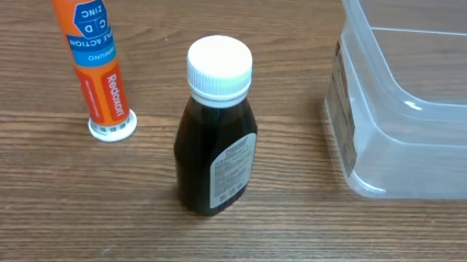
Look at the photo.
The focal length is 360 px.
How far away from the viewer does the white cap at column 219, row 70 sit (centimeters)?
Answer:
15.4
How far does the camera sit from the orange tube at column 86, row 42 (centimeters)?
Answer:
19.9
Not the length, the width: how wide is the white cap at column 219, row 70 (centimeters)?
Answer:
2.7
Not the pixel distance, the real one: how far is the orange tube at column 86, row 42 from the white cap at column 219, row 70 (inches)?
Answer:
3.8
